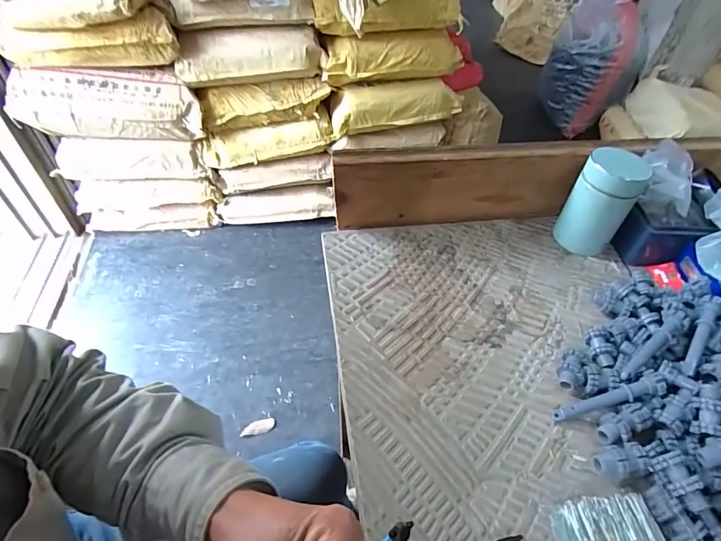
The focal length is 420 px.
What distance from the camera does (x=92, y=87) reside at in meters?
1.17

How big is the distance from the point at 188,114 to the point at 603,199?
1.17 m

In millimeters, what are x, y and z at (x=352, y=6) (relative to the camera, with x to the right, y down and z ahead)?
(-16, -642, 1025)

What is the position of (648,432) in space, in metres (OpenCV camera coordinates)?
(0.241, 0.135, 0.336)

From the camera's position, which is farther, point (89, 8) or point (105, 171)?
point (105, 171)

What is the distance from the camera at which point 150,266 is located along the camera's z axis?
1459 millimetres

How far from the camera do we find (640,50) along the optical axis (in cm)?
189.6

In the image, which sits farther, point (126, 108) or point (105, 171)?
point (105, 171)

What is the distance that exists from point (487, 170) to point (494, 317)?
166 millimetres

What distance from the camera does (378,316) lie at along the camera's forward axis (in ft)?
1.38

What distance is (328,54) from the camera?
4.068 feet

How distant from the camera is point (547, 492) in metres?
0.31

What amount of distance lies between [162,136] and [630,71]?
1975mm

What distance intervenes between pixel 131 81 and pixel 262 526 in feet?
4.16

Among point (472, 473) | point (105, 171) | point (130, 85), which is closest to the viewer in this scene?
point (472, 473)

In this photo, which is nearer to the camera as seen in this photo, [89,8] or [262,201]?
[89,8]

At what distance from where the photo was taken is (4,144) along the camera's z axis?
124.4 centimetres

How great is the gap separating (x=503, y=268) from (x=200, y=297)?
1113 millimetres

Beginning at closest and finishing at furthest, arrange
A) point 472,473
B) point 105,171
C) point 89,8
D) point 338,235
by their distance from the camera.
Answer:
point 472,473 < point 338,235 < point 89,8 < point 105,171

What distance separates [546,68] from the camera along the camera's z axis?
6.750 ft

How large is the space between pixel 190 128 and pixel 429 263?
1072 mm

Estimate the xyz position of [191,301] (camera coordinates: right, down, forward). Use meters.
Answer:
(-0.514, 0.094, 1.351)

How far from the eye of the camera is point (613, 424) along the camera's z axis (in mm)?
332
